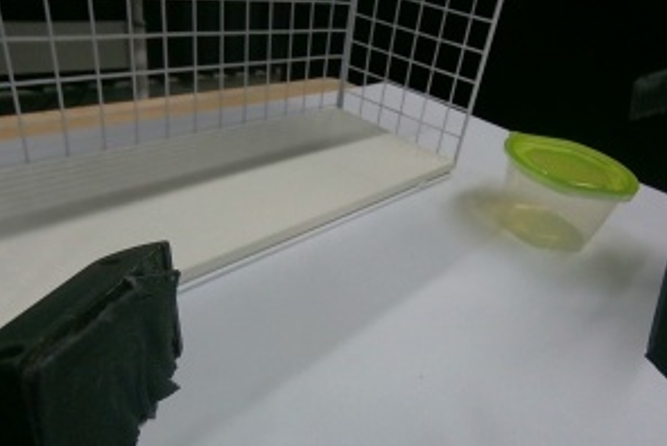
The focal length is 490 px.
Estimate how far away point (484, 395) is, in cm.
25.0
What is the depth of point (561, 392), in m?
0.261
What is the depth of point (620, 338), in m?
0.310
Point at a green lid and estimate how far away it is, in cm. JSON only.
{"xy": [559, 161], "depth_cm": 40.2}
